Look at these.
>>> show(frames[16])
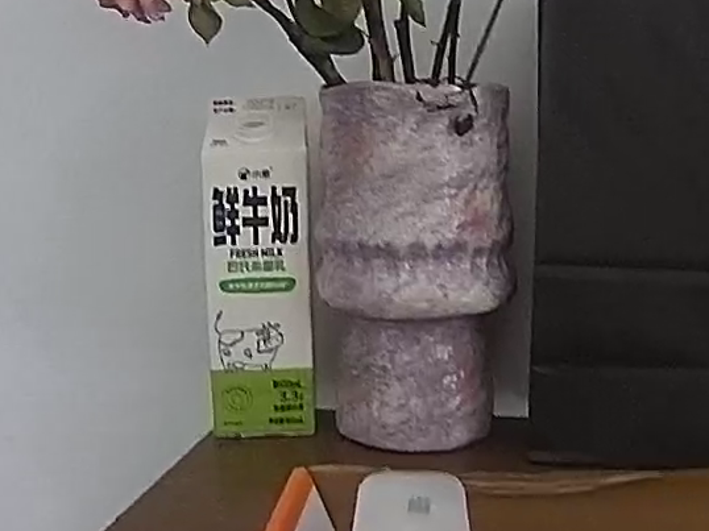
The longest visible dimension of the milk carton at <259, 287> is 23.8 cm.
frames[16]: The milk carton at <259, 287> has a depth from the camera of 66.6 cm.
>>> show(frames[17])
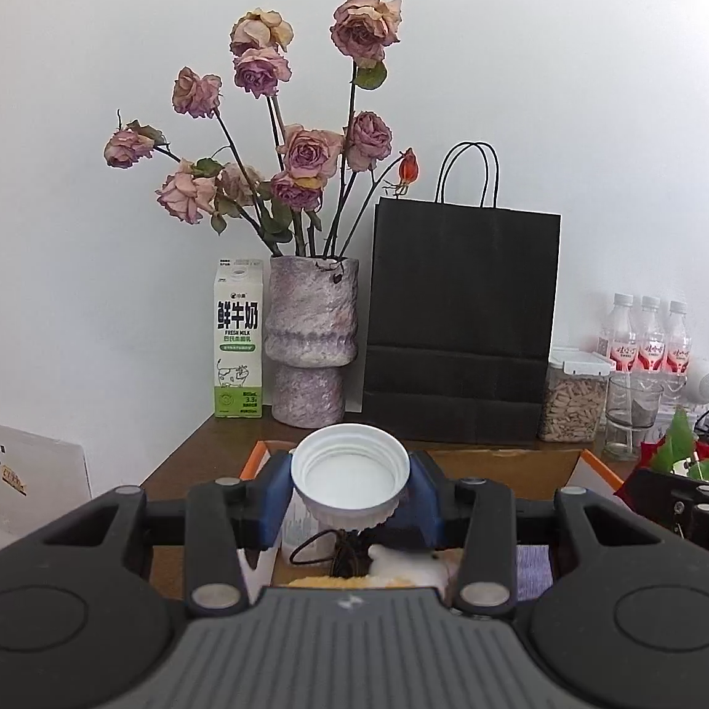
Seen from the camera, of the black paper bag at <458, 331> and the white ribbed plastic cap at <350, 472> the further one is the black paper bag.
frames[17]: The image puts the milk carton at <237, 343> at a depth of 65.7 cm.
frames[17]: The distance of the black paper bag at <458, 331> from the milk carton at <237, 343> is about 31.3 cm.
